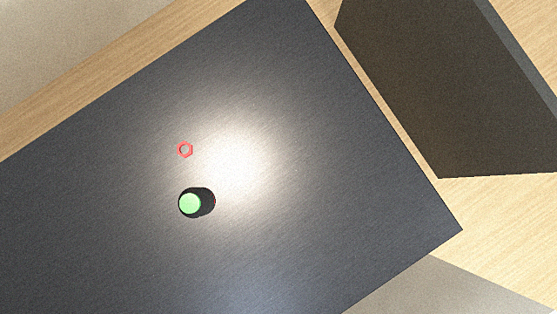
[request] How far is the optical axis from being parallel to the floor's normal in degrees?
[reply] 3
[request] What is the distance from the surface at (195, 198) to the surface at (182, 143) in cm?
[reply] 15
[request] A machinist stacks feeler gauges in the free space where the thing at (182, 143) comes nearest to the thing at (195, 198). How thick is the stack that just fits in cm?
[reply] 5
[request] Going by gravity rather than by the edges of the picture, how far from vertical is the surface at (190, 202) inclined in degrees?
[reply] 90
